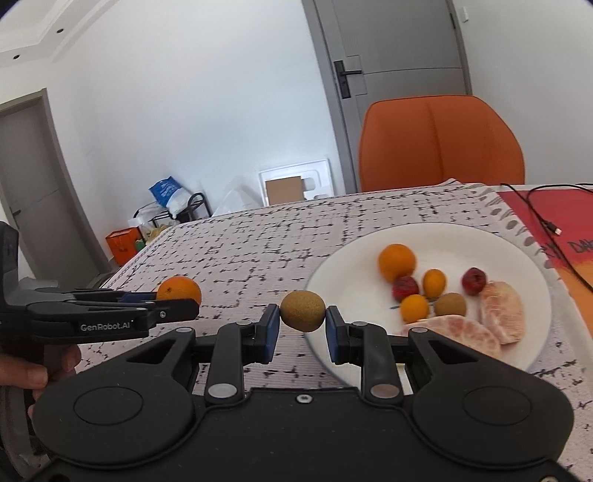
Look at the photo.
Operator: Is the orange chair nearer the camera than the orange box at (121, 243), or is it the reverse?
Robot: orange chair
